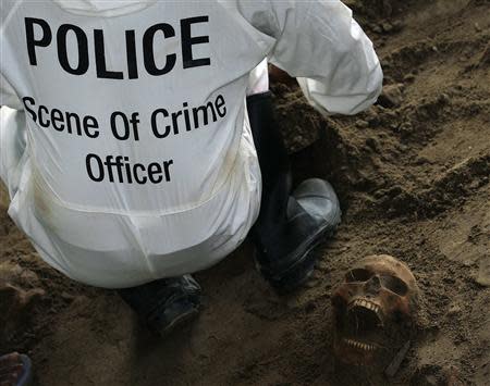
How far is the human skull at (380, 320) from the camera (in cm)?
186.8
